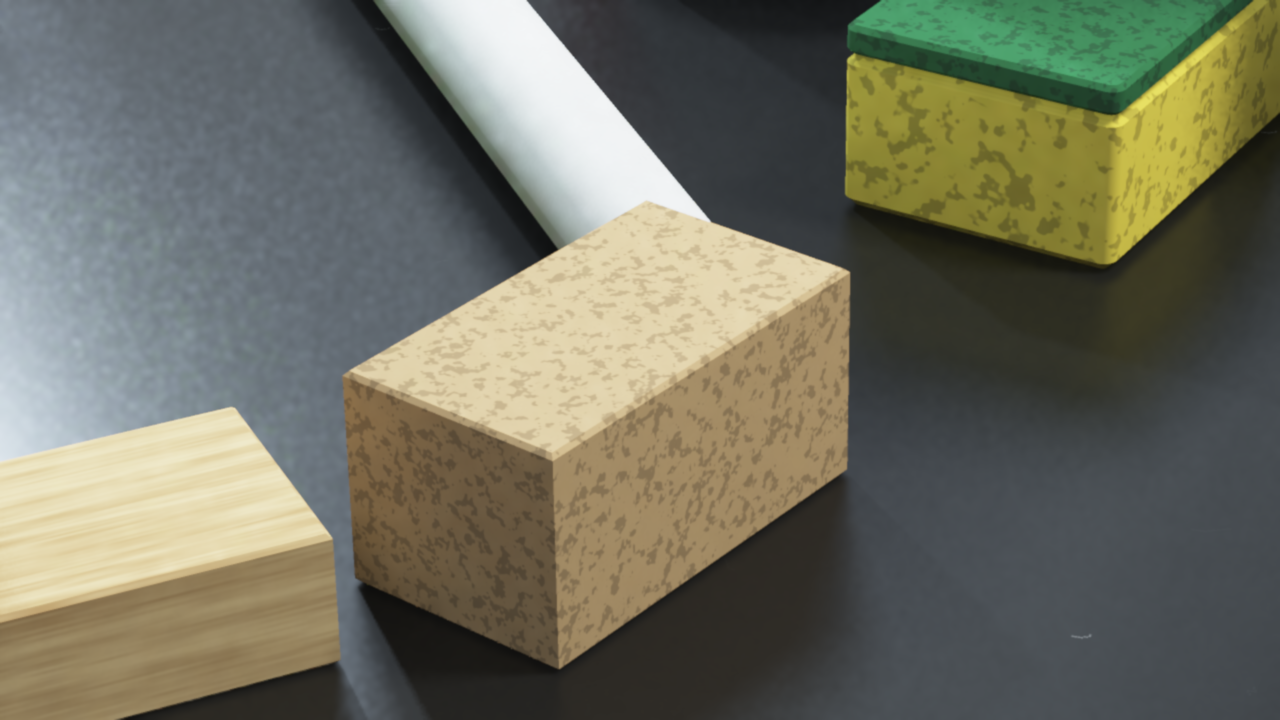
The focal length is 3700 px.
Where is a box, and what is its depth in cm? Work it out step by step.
Position in the image: (597, 429)
Endpoints: (355, 576), (849, 292)
Size in the image = √((849 − 355)² + (576 − 292)²) = 570 px
True size ≈ 9.3 cm
Depth = focal length × true size / size in the image = 3700 × 9.3 / 570 = 60.4 cm
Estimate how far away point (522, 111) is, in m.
0.696
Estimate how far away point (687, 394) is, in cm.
57.7
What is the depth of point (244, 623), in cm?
56.3
